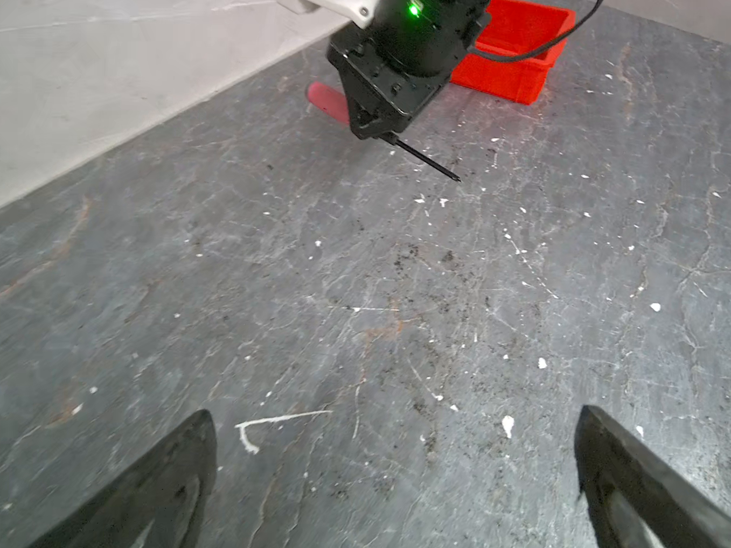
lateral correction for the thin black shaft: 36 mm right
forward distance from the gripper tips along the tool axis to the thin black shaft: 341 mm
